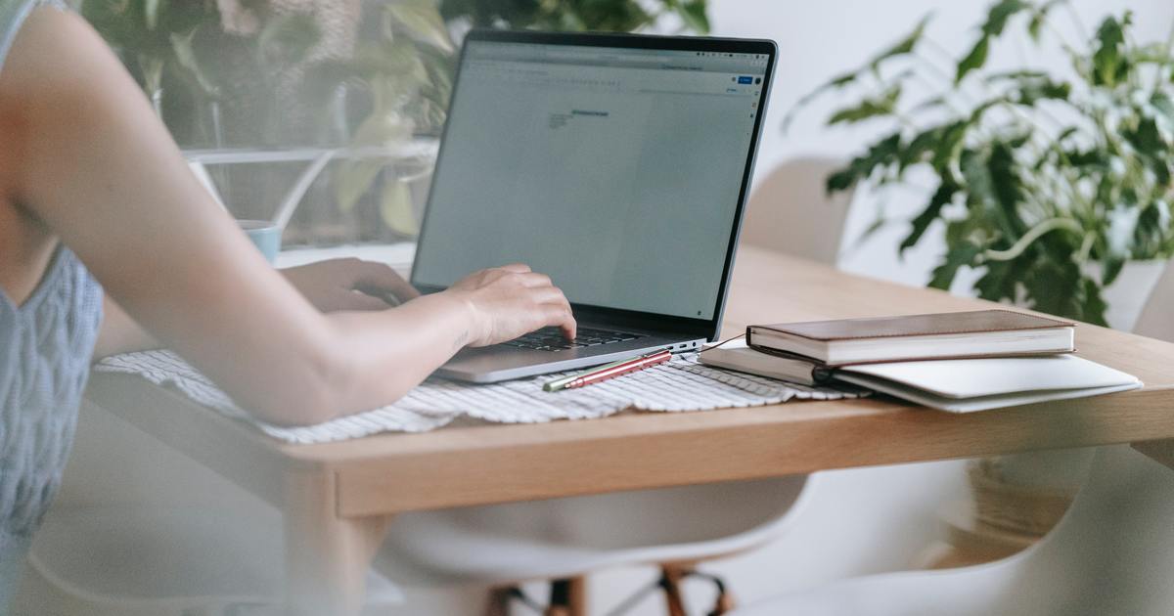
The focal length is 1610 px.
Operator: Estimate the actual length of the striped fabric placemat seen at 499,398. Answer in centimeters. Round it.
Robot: 39 cm
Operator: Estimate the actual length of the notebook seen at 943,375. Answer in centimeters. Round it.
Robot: 23 cm
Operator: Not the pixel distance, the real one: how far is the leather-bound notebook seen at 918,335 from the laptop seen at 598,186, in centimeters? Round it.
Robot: 29 cm
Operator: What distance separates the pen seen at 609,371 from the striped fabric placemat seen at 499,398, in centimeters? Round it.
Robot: 7 cm
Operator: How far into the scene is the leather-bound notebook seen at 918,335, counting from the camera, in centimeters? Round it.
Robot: 85 cm
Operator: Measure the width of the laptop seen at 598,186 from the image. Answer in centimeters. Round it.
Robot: 28 cm
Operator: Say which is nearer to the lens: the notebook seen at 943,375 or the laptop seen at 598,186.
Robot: The notebook
